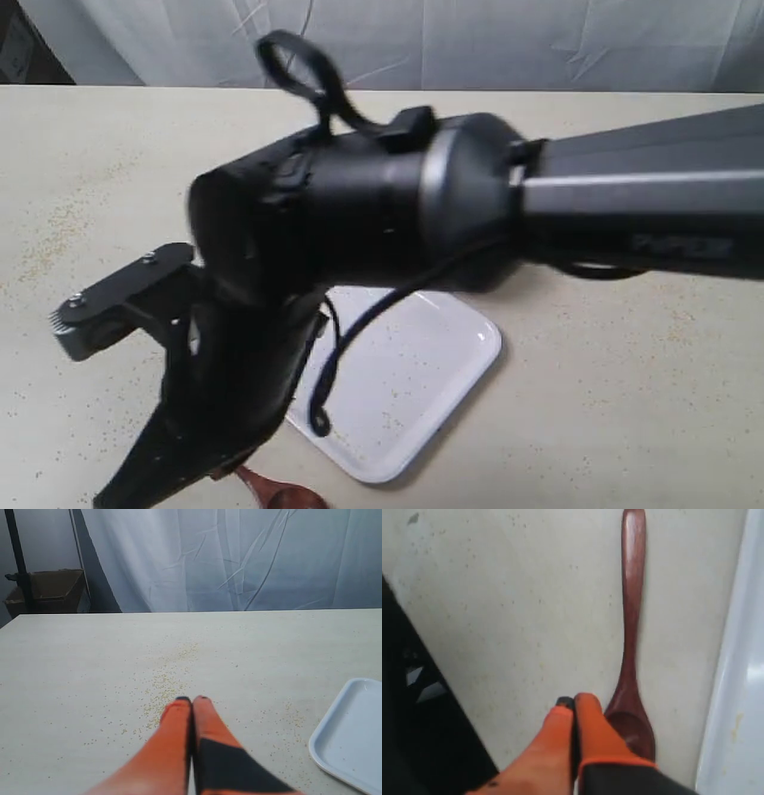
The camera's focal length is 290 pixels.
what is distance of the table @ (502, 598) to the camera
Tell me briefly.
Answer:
Looks like 0.215 m.
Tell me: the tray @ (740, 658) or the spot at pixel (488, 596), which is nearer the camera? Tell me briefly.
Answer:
That would be the tray @ (740, 658).
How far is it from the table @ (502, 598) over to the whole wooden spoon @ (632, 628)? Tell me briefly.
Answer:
It comes to 0.096 m.
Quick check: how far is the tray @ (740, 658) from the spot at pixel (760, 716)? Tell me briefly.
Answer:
They're about 0.039 m apart.
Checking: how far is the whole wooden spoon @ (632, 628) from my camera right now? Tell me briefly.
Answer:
Close to 0.196 m.
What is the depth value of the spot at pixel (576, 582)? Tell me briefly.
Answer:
Depth: 0.202 m.
